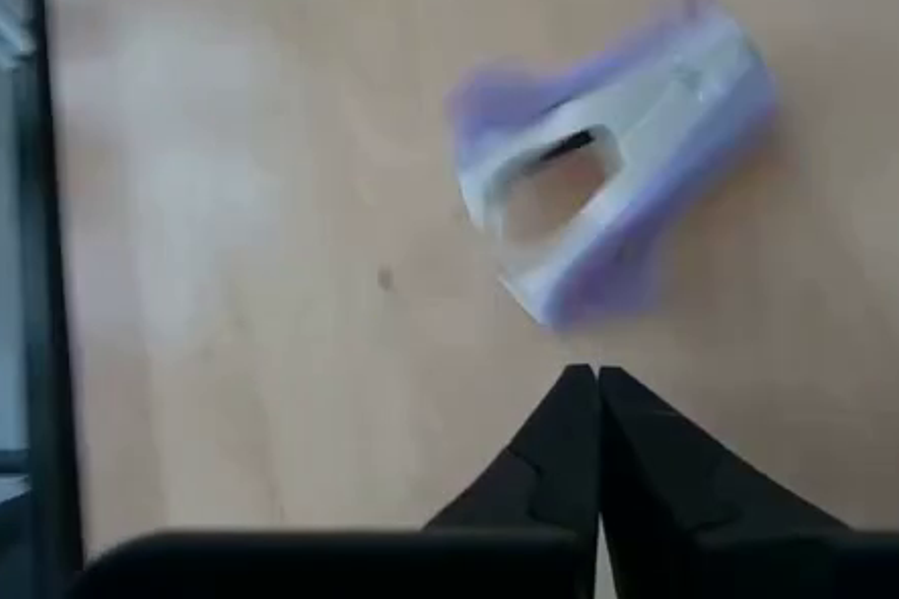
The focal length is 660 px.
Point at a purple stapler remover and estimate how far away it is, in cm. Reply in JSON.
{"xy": [668, 100], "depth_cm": 11.7}
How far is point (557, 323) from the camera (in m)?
0.13
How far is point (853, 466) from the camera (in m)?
0.10
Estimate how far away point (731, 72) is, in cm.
11.4
